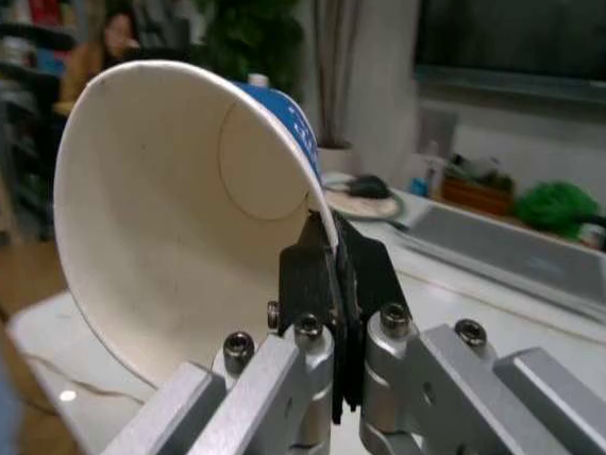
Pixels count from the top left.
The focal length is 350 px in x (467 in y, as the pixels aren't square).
Q: Estimate the distance that separates the cup at [174, 219] and point [387, 115]. Reply in plain English.
A: Just about 2.57 metres.
Q: Using depth, how far is point [307, 3] from point [187, 37]? Reply in plain English.
A: Somewhere around 1.15 metres.
Q: How far into the scene is the cup at [174, 219], counting from the camera? Reply in plain English.
A: Roughly 0.19 metres from the viewpoint.
